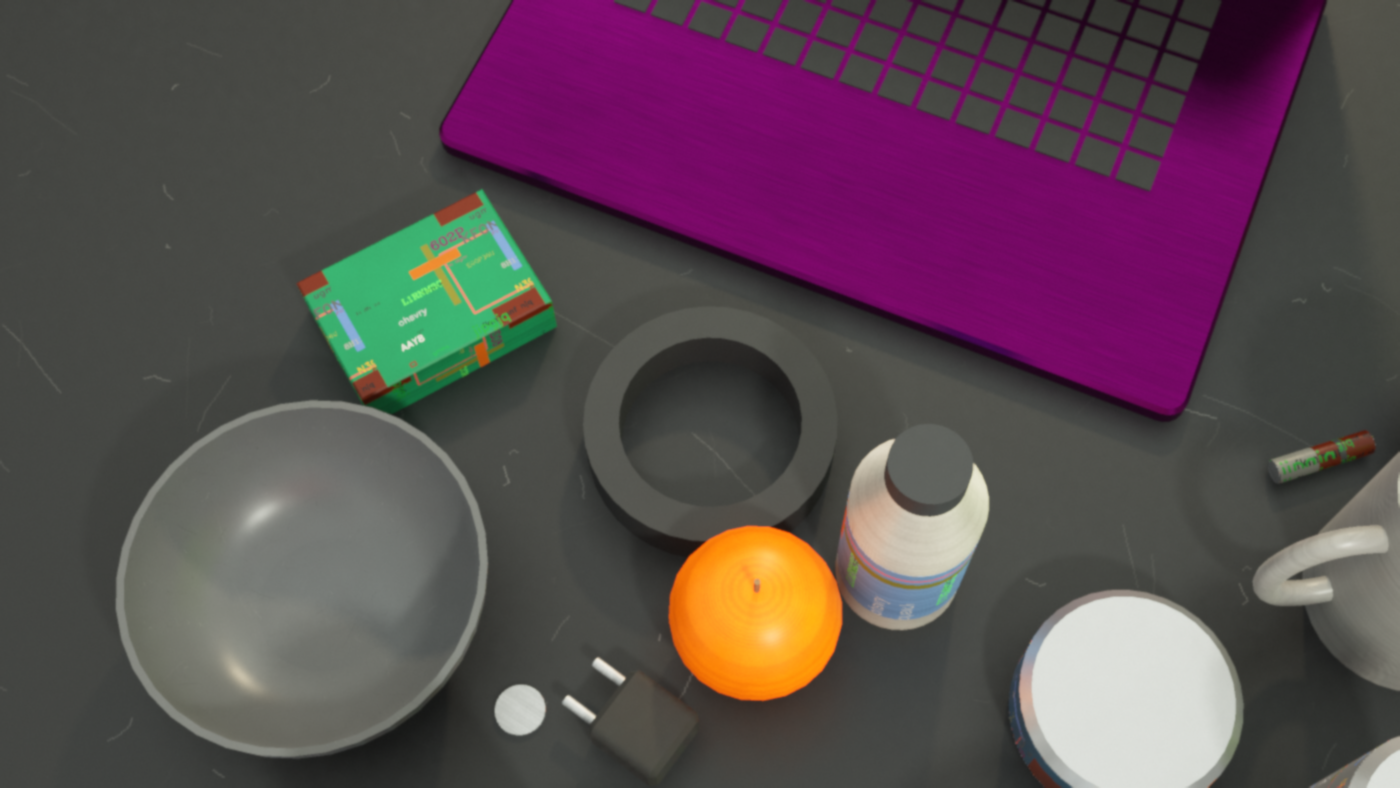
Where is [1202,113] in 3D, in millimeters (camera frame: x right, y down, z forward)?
(229, -128, 777)

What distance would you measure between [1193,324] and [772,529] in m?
0.21

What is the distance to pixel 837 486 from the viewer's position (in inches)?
28.31

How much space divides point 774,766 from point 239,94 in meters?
0.40

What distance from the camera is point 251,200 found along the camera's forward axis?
0.78 meters

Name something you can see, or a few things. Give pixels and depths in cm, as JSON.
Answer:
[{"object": "coin", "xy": [520, 710], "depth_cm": 68.1}, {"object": "battery", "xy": [1321, 456], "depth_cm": 71.1}]

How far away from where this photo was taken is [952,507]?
597 millimetres

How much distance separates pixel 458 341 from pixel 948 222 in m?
0.22

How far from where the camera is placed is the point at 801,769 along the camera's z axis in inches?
26.46

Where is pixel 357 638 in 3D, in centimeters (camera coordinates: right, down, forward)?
(-13.9, 9.9, 69.1)

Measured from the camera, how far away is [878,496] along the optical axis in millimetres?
610

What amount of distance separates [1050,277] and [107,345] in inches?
16.34

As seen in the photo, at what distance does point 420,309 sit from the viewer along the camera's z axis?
28.53 inches

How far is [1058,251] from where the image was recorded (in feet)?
2.46

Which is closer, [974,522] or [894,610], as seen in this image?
[974,522]

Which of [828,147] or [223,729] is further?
[828,147]

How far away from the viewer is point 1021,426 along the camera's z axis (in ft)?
2.39

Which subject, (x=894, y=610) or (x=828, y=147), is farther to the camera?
(x=828, y=147)
